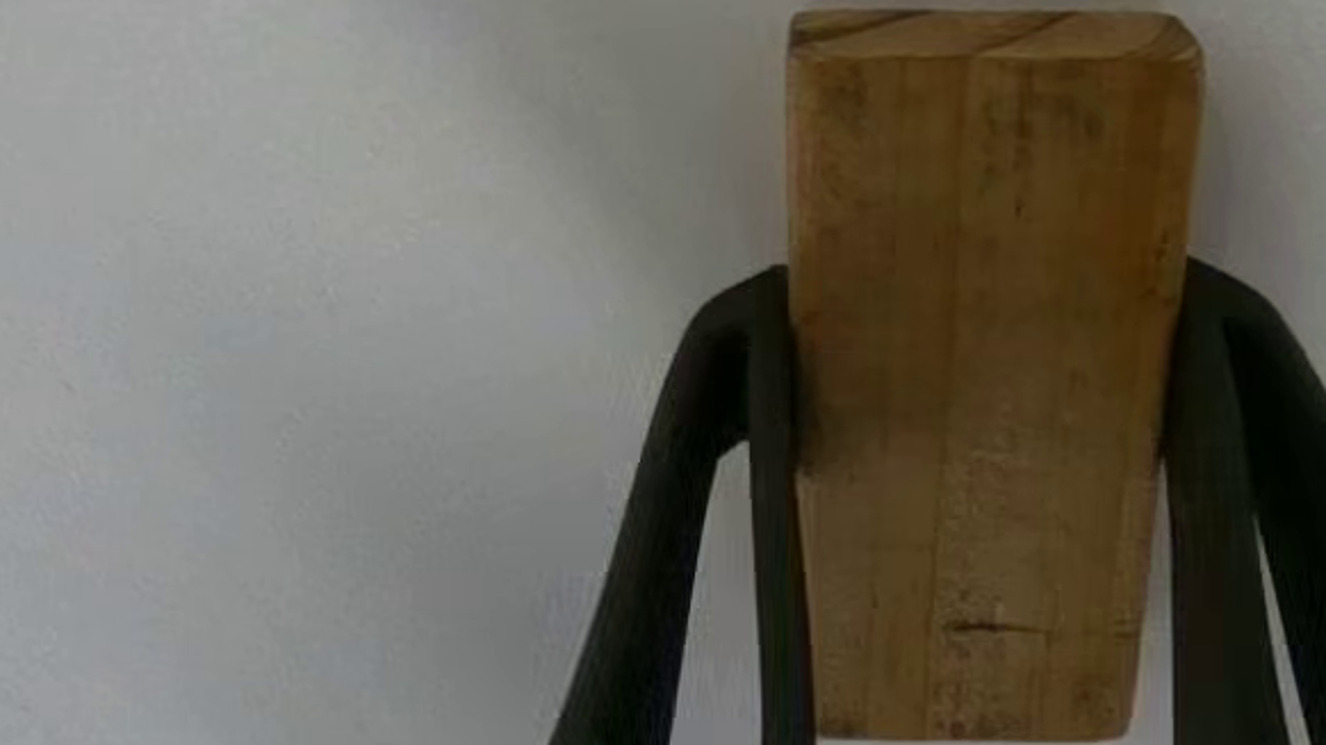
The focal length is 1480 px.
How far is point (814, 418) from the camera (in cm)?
13.7
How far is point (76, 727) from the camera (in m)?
0.140
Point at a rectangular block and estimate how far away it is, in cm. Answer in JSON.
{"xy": [989, 374], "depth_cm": 13.4}
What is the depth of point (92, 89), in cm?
11.7
